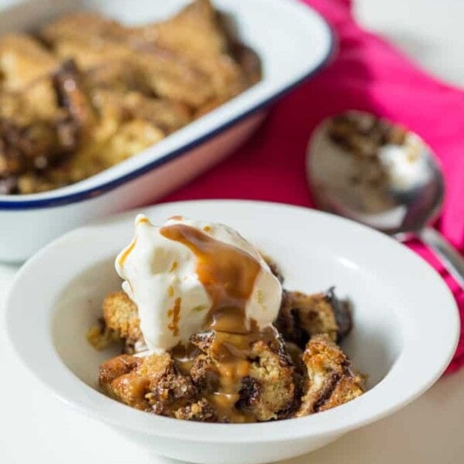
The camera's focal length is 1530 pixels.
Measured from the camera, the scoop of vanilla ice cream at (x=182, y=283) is 60 centimeters away.
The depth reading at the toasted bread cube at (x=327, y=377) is 60 centimeters.
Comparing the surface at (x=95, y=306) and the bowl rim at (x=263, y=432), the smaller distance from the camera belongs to the bowl rim at (x=263, y=432).
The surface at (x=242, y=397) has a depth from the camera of 60 centimeters.
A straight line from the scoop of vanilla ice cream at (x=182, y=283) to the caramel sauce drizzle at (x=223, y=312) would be 2 centimeters long.
